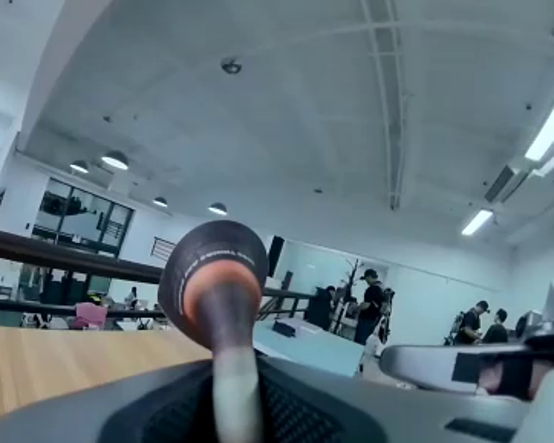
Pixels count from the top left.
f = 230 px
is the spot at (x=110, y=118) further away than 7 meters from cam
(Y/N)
N.
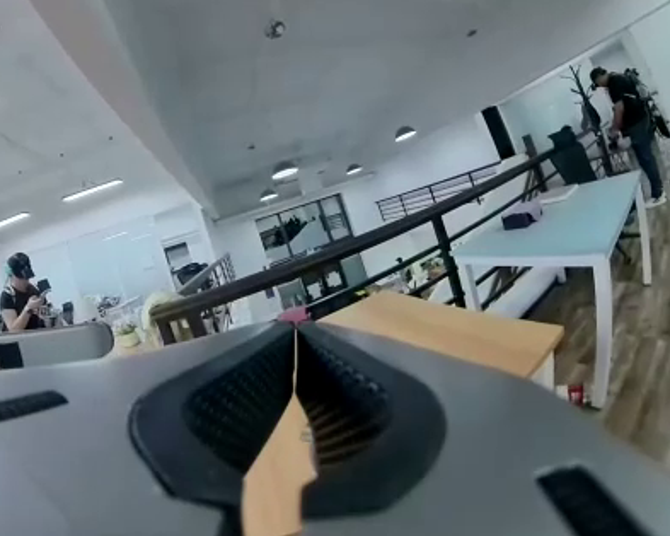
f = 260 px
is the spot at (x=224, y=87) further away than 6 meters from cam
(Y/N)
N.
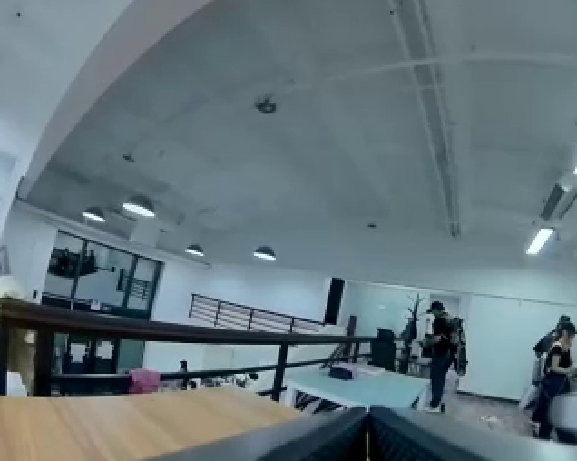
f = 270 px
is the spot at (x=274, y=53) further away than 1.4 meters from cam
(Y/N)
Y.
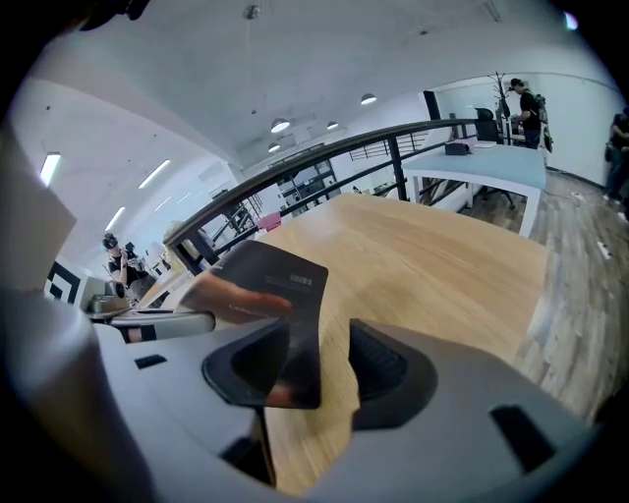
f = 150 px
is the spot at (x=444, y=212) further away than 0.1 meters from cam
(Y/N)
Y.
